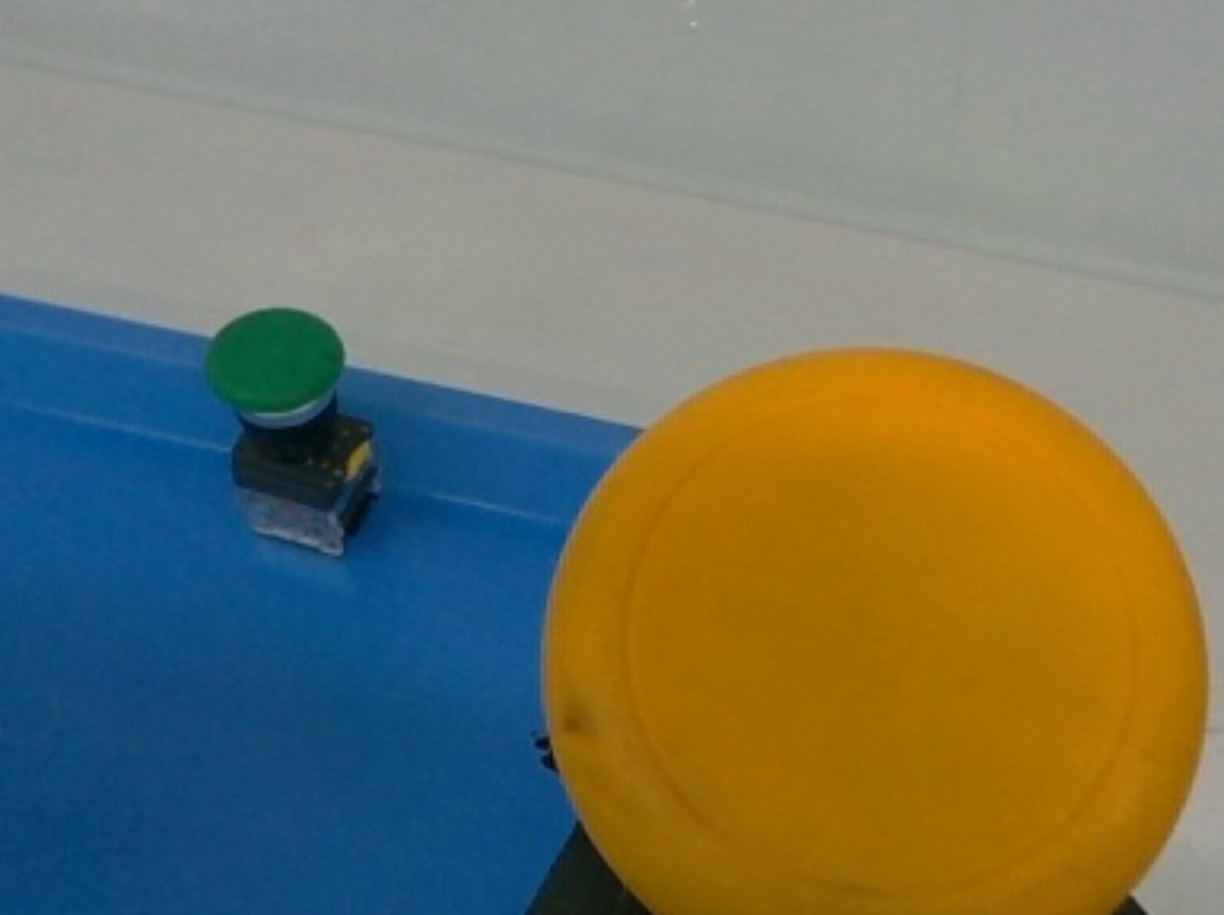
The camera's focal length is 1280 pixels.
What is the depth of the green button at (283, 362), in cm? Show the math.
Actual size ≈ 3.6 cm
Opposite edges: (208, 362), (341, 362)
Size in pixels = 341 − 208 = 133 px
Depth = focal length × actual size / size in pixels = 1280 × 3.6 / 133 = 34.6 cm
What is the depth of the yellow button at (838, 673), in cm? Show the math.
Actual size ≈ 3.7 cm
Opposite edges: (545, 673), (1206, 673)
Size in pixels = 1206 − 545 = 661 px
Depth = focal length × actual size / size in pixels = 1280 × 3.7 / 661 = 7.2 cm
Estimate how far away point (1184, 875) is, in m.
0.361
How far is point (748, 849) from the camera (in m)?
0.066
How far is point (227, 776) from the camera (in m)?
0.352
